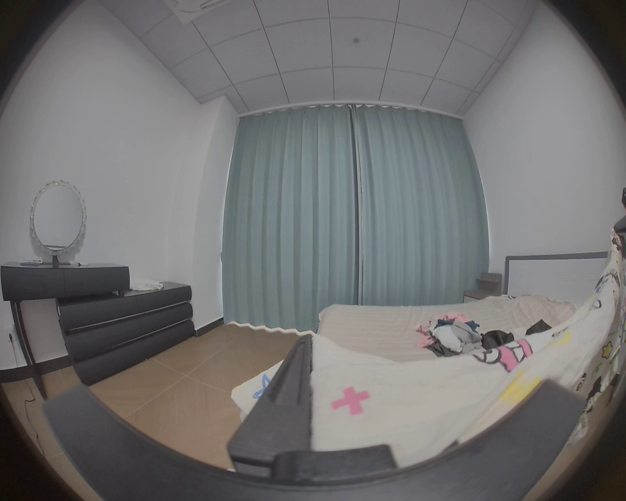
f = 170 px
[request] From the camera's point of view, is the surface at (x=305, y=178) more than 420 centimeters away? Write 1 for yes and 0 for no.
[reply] 0
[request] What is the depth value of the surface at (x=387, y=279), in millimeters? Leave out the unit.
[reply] 1674
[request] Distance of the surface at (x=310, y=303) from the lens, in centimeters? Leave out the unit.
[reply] 179.6
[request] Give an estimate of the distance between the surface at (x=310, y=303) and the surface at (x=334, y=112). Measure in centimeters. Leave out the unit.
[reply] 242.9
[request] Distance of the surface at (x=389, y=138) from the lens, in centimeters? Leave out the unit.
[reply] 173.5
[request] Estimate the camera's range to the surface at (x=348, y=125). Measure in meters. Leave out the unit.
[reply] 1.808
